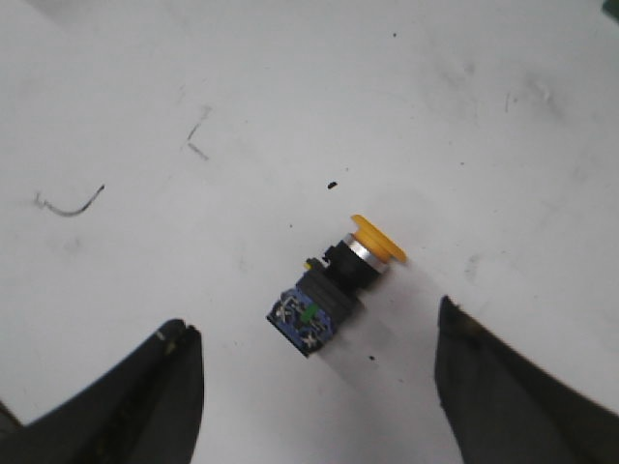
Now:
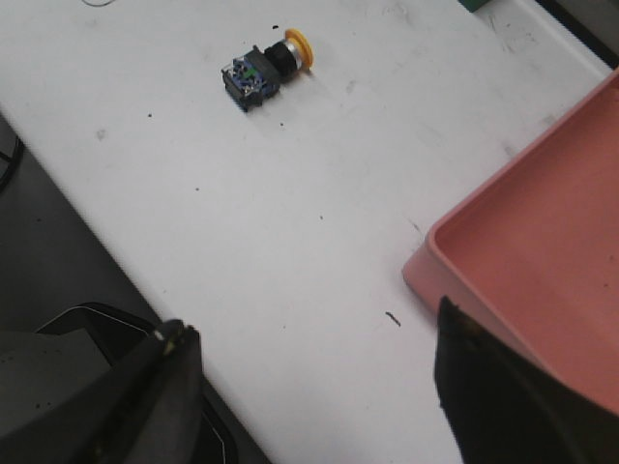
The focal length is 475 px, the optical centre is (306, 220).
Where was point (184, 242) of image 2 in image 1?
out of view
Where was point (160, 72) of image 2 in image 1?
[180, 305]
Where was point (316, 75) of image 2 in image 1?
[413, 259]
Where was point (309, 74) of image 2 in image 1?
[402, 261]
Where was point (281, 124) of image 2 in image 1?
[371, 357]
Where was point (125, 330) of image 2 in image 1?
hidden
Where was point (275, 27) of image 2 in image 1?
[332, 185]
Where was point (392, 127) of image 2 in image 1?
[555, 331]
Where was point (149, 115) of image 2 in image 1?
hidden
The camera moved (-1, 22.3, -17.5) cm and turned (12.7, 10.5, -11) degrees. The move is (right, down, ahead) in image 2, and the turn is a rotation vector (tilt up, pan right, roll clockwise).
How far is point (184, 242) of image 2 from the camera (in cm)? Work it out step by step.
Match in image 1: out of view, so can't triangulate
Depth ~ 38.2 cm
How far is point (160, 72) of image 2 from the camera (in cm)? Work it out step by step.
Match in image 1: (180, 305)
Lens distortion: small
With the camera's turn undone = (180, 305) rotated by (-12.7, -10.5, 11) degrees = (42, 392)
Parallax in y = 392 - 72 = 320 px
Pixels from centre = 392 - 220 = 172 px
Depth = (focal length * move down - pixels from centre * move ahead) / parallax = (475 * 22.3 - 172 * (-17.5)) / 320 = (10592.5 - (-3010)) / 320 = 13602.5 / 320 = 42.5 cm
